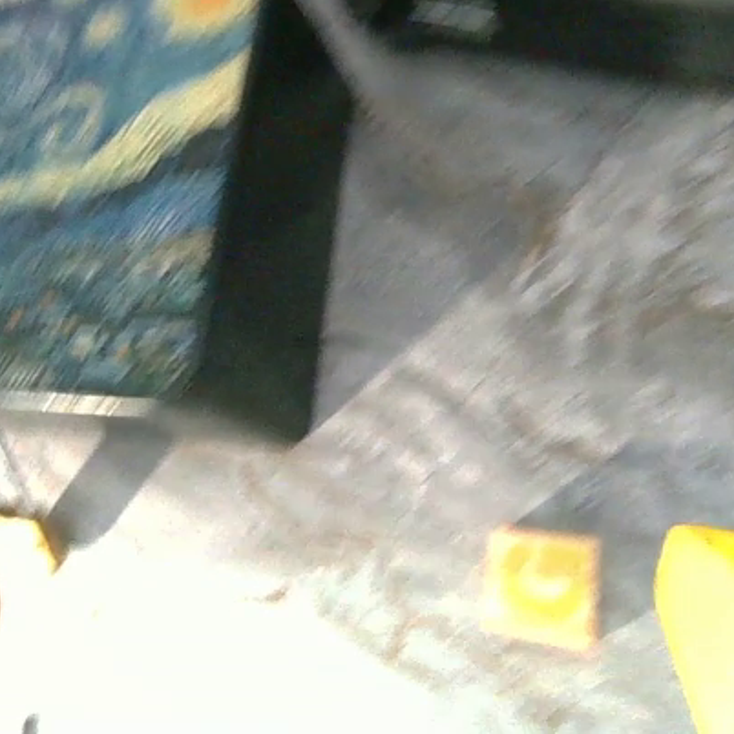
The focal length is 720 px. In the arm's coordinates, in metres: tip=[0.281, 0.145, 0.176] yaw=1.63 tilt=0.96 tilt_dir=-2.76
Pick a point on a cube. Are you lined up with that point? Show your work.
Cube: at (541, 583)
Where the gripper would land if lowered straight down: (529, 601)
Error right in the picture ≈ 0.004 m
Error up in the picture ≈ 0.005 m
Picture right, in the arm's axes = (cos(yaw), sin(yaw)) = (cos(1.63), sin(1.63)) = (-0.059, 0.998)
Picture up, in the arm's axes = (-sin(yaw), cos(yaw)) = (-0.998, -0.059)
Move = error right × picture right + error up × picture up = 0.004 × (-0.059, 0.998) + 0.005 × (-0.998, -0.059) = (-0.005, 0.004) m
Target = tip + move = (0.281, 0.145) + (-0.005, 0.004) = (0.276, 0.149) m
Distance to move = √((-0.005)² + 0.004²) = 0.006 m
Lined up (within 0.02 m)? 0.006 < 0.02, so yes
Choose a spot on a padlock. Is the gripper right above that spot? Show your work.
Padlock: at (10, 506)
Where the gripper would land if lowered straight down: (529, 601)
Error right in the picture ≈ -0.229 m
Error up in the picture ≈ 0.049 m
Picture right, in the arm's axes = (cos(yaw), sin(yaw)) = (cos(1.63), sin(1.63)) = (-0.059, 0.998)
Picture up, in the arm's axes = (-sin(yaw), cos(yaw)) = (-0.998, -0.059)
Move = error right × picture right + error up × picture up = -0.229 × (-0.059, 0.998) + 0.049 × (-0.998, -0.059) = (-0.035, -0.231) m
Target = tip + move = (0.281, 0.145) + (-0.035, -0.231) = (0.246, -0.086) m
Distance to move = √((-0.035)² + (-0.231)²) = 0.234 m
Lined up (within 0.02 m)? 0.234 ≥ 0.02, so no
